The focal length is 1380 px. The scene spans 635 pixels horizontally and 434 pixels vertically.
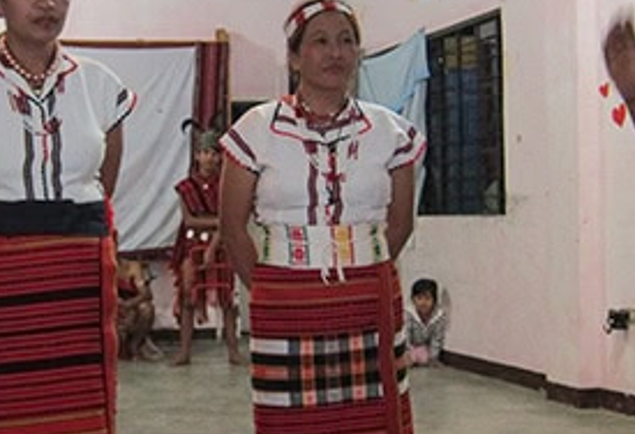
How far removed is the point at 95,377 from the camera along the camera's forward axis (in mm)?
2868

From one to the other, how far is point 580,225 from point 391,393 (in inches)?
162

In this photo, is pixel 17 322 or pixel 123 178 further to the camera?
pixel 123 178

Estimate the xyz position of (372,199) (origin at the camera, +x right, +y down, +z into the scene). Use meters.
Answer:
(0.12, -0.04, 3.07)

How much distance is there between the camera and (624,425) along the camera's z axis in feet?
20.7

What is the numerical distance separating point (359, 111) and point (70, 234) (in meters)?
0.72

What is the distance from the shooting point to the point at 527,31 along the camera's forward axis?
25.7ft

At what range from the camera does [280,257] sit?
3.04 m

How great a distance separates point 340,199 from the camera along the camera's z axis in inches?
120

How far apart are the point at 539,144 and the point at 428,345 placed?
1.88 metres

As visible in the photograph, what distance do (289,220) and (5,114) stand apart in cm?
66

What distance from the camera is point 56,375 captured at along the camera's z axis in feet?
9.32

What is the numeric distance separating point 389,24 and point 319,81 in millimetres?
7068

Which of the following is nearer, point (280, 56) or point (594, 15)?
point (594, 15)

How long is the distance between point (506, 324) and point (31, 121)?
18.4ft

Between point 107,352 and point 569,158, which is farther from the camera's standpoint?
point 569,158

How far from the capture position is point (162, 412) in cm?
692

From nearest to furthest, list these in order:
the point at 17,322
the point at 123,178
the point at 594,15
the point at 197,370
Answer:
1. the point at 17,322
2. the point at 594,15
3. the point at 197,370
4. the point at 123,178

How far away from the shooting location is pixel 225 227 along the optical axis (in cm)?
313

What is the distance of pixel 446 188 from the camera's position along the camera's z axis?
9324 mm

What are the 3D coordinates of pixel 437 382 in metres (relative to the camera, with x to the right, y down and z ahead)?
(0.71, 0.97, 8.12)

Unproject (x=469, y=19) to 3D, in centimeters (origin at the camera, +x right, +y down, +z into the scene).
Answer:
(95, -123, 866)

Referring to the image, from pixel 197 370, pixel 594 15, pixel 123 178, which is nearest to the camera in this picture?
pixel 594 15
